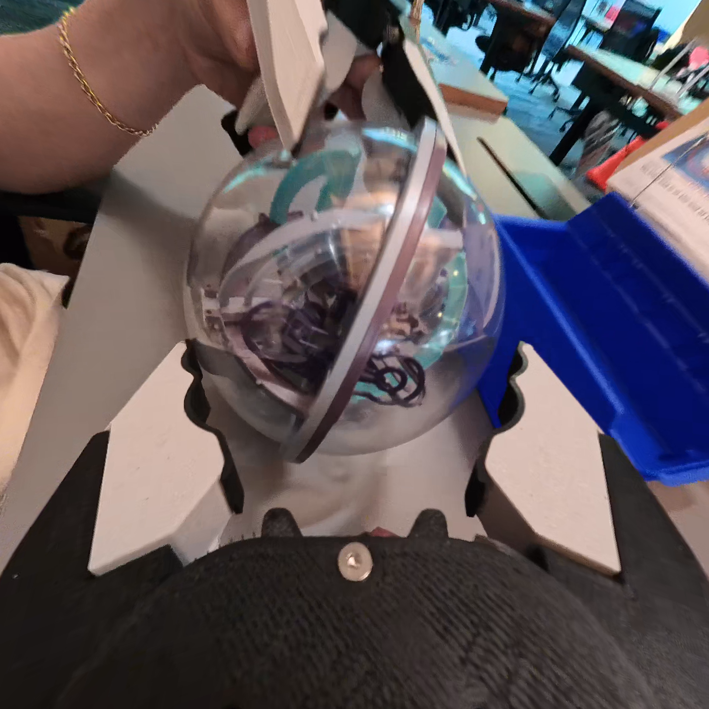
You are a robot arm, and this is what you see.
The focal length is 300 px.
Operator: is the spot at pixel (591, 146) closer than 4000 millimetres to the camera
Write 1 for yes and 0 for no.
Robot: 1
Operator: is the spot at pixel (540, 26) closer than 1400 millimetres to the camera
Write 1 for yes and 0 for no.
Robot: 0
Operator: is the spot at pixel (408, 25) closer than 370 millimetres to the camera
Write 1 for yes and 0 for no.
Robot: 1
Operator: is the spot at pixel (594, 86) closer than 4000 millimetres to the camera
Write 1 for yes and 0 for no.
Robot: 1
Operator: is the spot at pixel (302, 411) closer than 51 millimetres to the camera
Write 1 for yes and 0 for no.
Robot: 0
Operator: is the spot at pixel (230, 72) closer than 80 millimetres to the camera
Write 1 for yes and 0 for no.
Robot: 0
